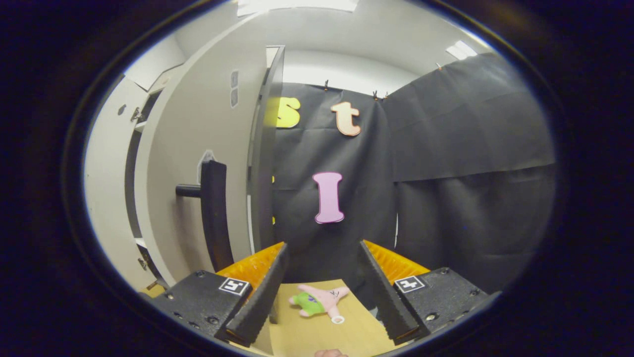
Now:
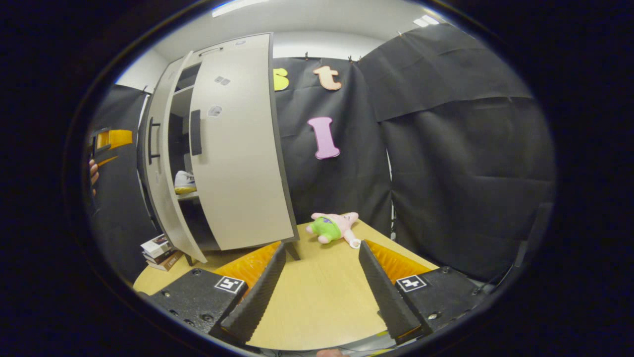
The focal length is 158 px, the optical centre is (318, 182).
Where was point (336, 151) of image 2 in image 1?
[339, 216]
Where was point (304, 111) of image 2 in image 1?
[311, 160]
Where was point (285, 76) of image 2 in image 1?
[297, 110]
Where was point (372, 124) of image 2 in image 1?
[387, 184]
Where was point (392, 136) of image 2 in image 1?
[407, 201]
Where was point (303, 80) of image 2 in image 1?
[317, 117]
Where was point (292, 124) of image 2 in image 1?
[295, 175]
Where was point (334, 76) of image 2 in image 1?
[353, 117]
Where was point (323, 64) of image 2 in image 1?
[344, 99]
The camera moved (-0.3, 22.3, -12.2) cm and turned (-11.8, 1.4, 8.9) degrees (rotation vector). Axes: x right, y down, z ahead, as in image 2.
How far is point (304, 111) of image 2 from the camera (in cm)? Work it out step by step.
In image 1: (311, 160)
Lens distortion: too large to triangulate
Estimated depth: about 91.5 cm
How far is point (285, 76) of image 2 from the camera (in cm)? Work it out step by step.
In image 1: (297, 110)
Lens distortion: too large to triangulate
Estimated depth: about 87.0 cm
